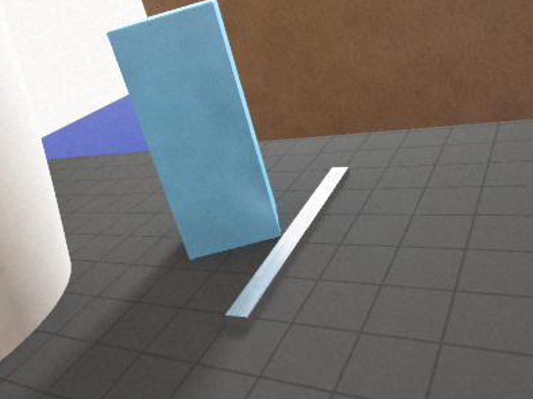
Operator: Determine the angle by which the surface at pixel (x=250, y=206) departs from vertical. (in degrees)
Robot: 0
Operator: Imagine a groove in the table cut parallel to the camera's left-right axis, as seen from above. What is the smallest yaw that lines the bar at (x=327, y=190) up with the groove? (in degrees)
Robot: 64
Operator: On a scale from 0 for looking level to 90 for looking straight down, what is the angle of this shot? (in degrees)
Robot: 24
